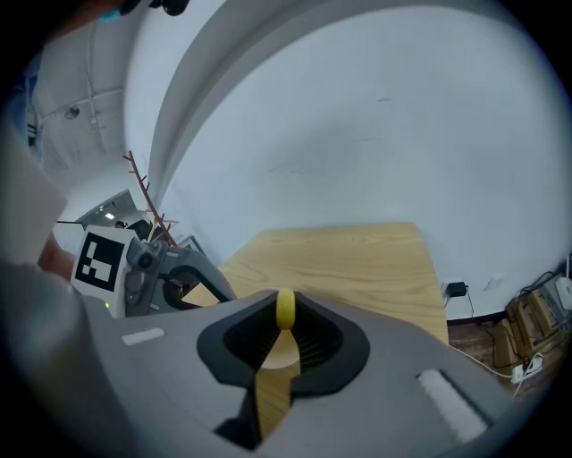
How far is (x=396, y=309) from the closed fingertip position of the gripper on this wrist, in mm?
190

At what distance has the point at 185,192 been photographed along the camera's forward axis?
3.018 ft

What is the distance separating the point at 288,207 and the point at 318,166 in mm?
191

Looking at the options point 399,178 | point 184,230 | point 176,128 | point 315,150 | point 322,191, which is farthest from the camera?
point 184,230

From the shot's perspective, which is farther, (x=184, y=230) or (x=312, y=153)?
(x=184, y=230)

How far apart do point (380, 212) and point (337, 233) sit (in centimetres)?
14.5

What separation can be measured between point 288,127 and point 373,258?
420 millimetres

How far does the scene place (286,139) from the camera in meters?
0.375

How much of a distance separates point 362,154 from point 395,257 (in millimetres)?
263

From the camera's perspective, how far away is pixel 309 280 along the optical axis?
27.5 centimetres

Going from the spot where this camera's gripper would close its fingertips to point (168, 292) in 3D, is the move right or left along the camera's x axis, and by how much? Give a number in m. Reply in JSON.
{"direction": "left", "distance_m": 0.125}

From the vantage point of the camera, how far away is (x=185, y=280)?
0.484ft

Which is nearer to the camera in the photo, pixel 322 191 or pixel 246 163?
pixel 322 191

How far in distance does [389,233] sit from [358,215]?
11.2 cm

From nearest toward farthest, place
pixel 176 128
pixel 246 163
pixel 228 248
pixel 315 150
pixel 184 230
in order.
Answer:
pixel 315 150, pixel 246 163, pixel 176 128, pixel 228 248, pixel 184 230

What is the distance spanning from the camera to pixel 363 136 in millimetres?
276

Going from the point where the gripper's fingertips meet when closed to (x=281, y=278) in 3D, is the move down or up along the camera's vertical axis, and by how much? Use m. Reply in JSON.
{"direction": "down", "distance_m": 0.070}

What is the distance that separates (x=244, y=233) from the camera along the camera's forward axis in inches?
30.06

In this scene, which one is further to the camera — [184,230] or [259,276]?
[184,230]

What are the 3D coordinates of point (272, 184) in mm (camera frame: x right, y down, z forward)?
(-55, -161, 494)

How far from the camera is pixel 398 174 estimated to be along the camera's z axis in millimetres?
278

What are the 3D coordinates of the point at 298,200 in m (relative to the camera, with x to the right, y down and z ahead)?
(0.044, -0.095, 0.474)

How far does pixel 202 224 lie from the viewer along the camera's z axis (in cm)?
103.8

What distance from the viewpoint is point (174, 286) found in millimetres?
131

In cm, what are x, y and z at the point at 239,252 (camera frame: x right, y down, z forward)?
(-18.9, 10.1, 51.3)

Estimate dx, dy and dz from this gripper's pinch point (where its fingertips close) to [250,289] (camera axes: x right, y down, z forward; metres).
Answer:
(-0.081, 0.099, 0.202)

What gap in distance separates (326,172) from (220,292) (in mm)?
388
